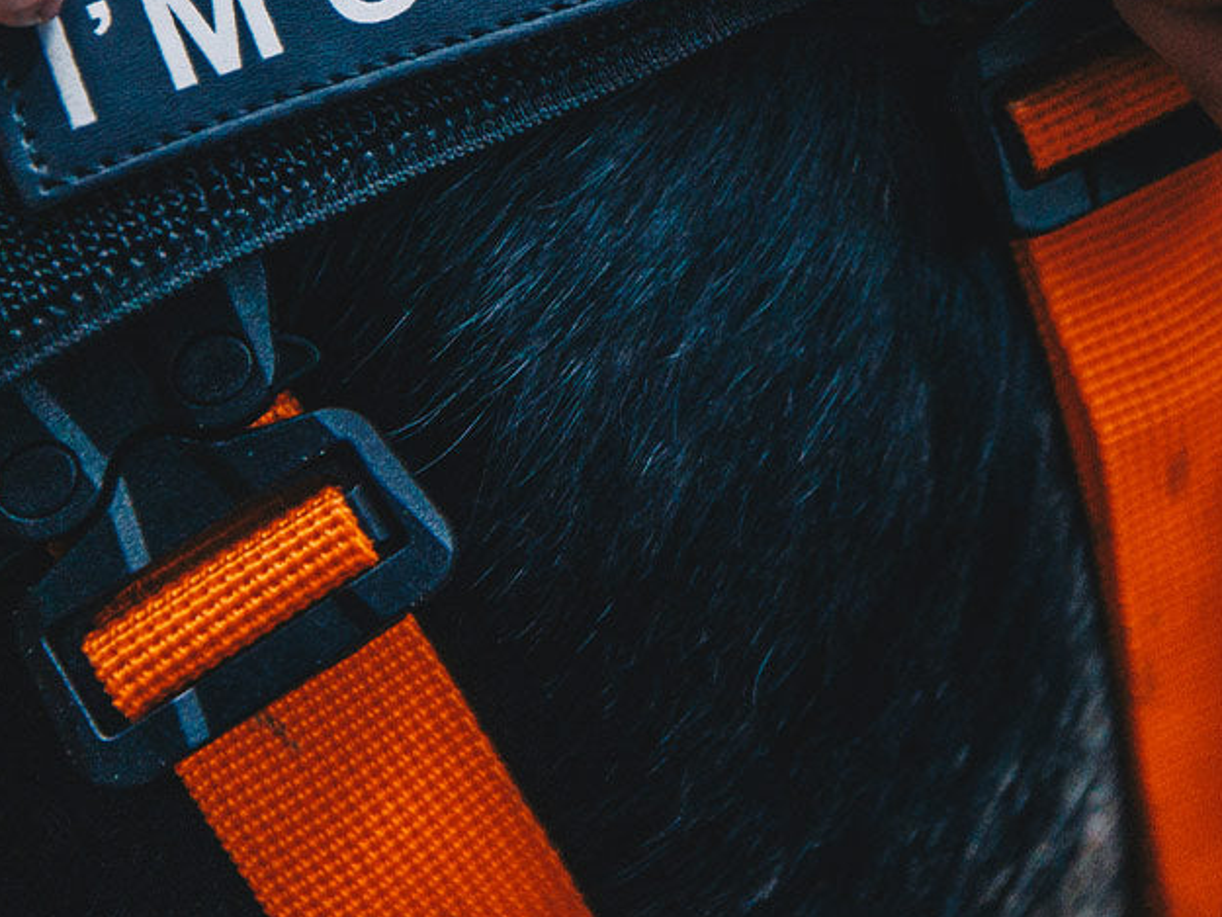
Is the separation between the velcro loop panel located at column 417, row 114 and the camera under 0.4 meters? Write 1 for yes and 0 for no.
1
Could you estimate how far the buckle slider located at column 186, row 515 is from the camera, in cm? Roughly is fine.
around 23 centimeters
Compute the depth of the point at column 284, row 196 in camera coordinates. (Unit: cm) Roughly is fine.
around 23 centimeters
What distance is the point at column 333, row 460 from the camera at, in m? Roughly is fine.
around 0.23 meters
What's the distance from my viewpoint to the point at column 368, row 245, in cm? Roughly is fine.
around 24 centimeters
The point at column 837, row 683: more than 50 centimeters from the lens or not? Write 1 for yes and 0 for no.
0
